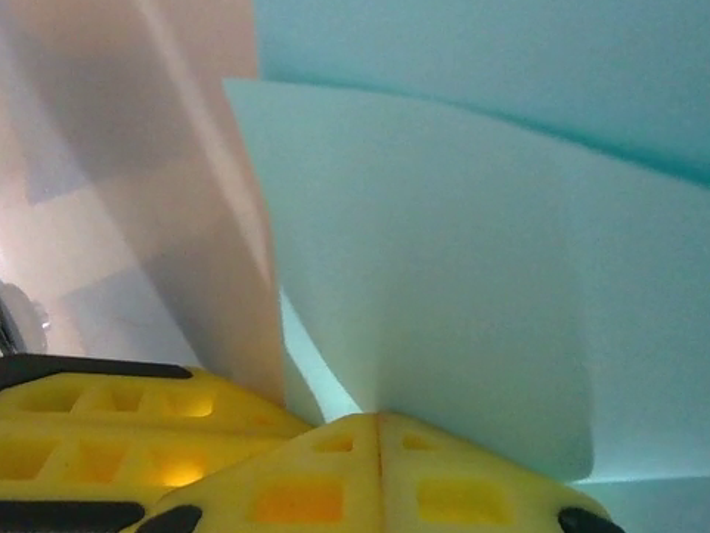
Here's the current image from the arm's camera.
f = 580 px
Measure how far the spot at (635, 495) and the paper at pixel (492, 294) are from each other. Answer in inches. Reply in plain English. 1.1 in or so.
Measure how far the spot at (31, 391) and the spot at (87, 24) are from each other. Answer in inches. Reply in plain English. 2.8 in or so.
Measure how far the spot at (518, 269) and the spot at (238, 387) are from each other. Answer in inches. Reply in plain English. 3.0 in or so.
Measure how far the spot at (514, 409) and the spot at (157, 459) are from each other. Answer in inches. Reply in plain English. 2.4 in or so.
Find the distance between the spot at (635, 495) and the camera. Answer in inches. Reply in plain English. I'd say 2.6 in.
